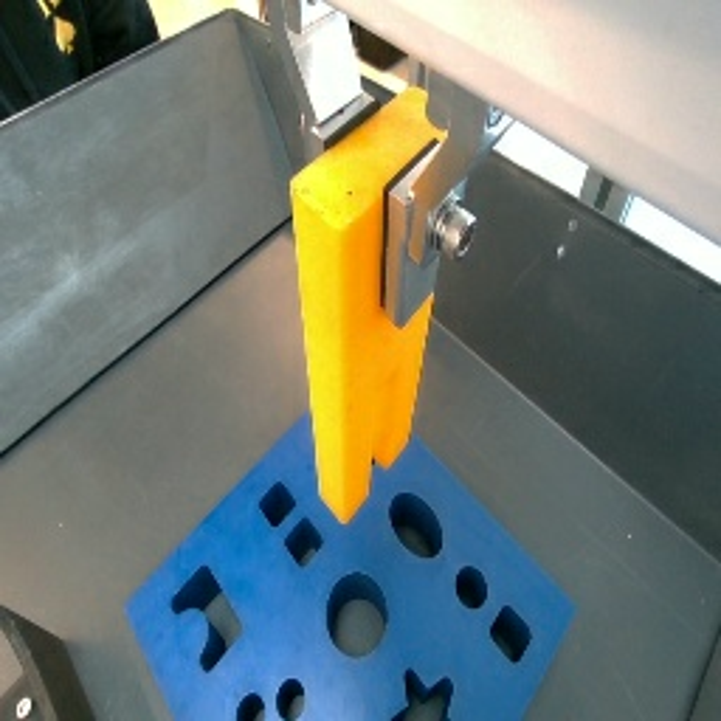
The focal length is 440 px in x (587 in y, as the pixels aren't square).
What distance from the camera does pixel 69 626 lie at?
1.171 feet

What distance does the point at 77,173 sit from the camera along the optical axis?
468mm

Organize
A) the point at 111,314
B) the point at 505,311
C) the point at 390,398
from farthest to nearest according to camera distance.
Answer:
the point at 111,314, the point at 505,311, the point at 390,398

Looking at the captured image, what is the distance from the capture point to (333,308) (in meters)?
0.134

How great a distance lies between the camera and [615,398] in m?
0.380

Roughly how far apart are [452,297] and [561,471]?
0.169m

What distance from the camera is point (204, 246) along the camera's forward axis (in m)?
0.529

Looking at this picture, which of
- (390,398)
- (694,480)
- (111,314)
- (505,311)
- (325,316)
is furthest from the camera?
(111,314)

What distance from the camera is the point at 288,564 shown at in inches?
12.77

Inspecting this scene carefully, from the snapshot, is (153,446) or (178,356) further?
(178,356)

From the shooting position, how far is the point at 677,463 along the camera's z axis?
360mm

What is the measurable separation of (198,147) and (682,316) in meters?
0.509

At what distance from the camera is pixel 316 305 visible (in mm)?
140

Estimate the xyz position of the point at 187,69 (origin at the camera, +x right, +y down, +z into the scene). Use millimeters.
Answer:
(-201, -266, 530)

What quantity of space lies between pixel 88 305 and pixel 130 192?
10.6 cm

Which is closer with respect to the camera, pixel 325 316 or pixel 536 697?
pixel 325 316

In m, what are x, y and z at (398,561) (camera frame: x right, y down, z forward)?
(0.034, 0.111, 0.322)

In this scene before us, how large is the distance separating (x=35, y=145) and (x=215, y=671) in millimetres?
431

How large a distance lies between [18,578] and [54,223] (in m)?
0.263

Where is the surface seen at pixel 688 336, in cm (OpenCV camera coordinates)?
(25.2, -1.3, 32.7)

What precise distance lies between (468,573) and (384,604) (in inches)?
2.57

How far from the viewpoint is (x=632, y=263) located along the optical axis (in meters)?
0.339
